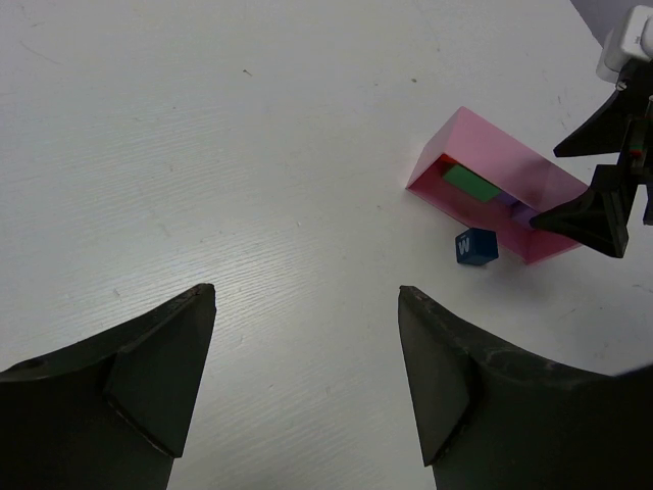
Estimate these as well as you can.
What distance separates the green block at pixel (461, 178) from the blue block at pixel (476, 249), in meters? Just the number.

0.086

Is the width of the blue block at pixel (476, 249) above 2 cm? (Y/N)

Y

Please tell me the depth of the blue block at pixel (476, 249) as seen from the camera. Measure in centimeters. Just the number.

39.9

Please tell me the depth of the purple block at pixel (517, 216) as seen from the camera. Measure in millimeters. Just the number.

454

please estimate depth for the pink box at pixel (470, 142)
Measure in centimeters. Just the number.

38.3

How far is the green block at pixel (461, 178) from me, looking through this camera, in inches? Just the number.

17.1

